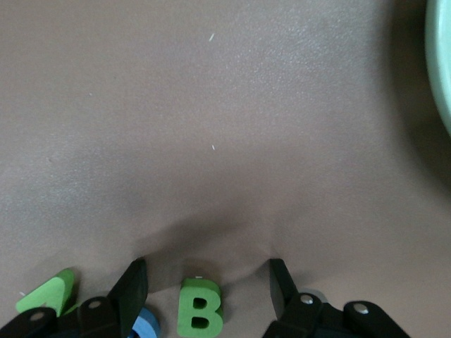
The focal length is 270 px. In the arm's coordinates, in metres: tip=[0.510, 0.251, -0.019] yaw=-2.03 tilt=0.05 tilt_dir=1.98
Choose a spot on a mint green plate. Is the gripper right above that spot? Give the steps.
Mint green plate: at (435, 74)
Where the gripper would land: (209, 269)
Gap right in the picture ~ 0.096 m
Gap up in the picture ~ 0.103 m
Picture right, in the arm's axes = (cos(yaw), sin(yaw)) = (cos(-2.03), sin(-2.03)) = (-0.443, -0.896)
Picture up, in the arm's axes = (-sin(yaw), cos(yaw)) = (0.896, -0.443)
Move = gap right * picture right + gap up * picture up = 0.096 * (-0.443, -0.896) + 0.103 * (0.896, -0.443) = (0.050, -0.132) m
New position = tip + move = (0.510, 0.251) + (0.050, -0.132) = (0.560, 0.119) m
Distance to move = sqrt(0.050**2 + (-0.132)**2) = 0.141 m
Lined up (within 0.02 m)? 0.141 >= 0.02, so no
